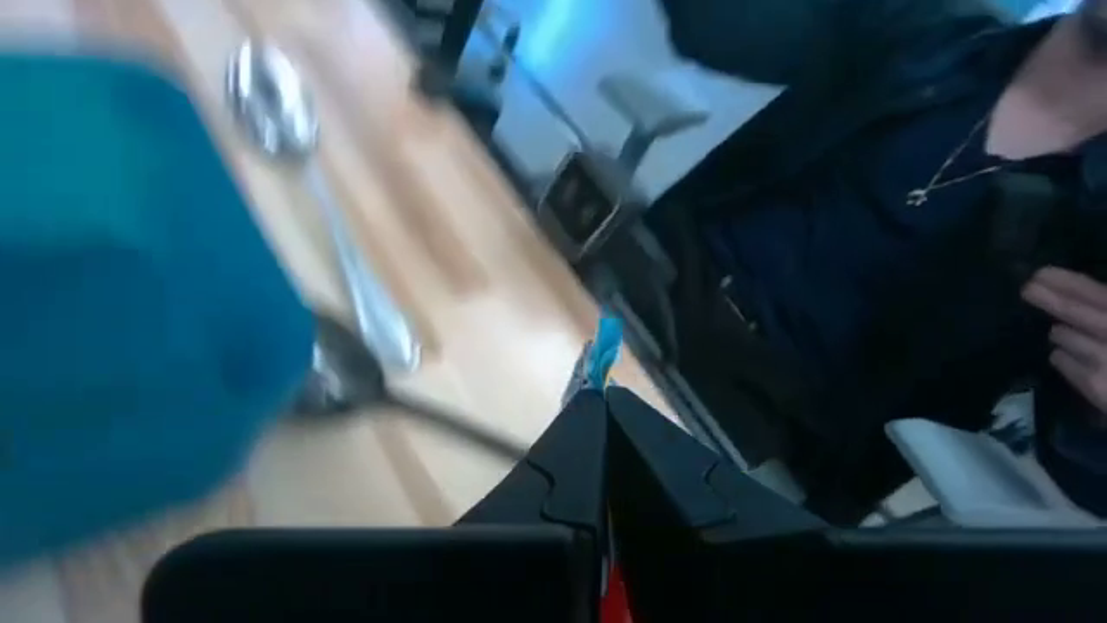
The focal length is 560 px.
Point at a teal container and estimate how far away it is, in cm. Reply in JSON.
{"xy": [156, 319], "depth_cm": 18.8}
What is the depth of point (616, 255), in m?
0.30
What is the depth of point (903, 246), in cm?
60.6
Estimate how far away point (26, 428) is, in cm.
15.3
